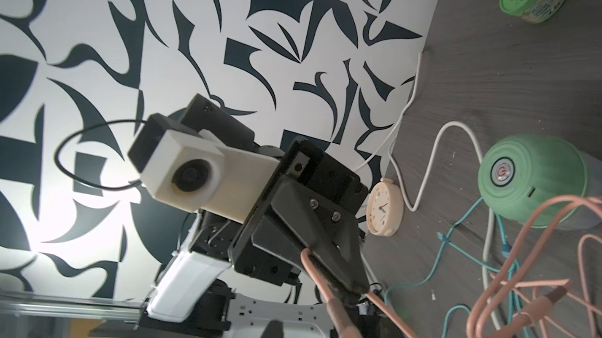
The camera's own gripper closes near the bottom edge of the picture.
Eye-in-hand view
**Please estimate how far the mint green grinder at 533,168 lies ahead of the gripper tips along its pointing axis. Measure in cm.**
around 17.1 cm

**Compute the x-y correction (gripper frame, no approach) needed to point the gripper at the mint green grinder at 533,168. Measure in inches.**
right by 6.8 in, down by 1.0 in

